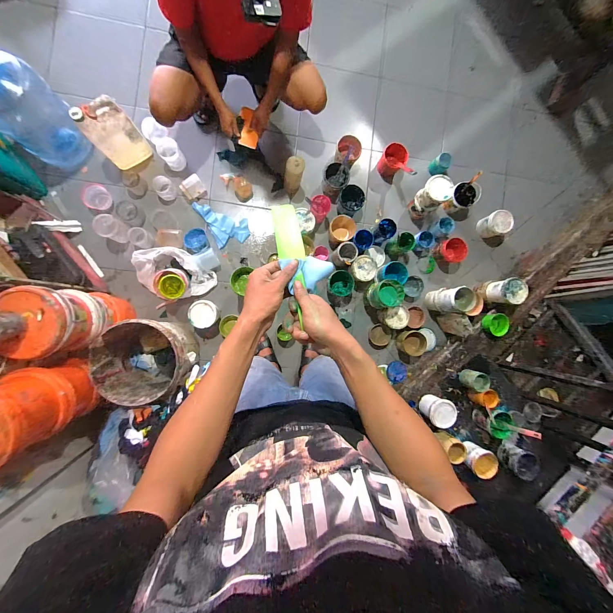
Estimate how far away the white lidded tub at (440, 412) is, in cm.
134.3
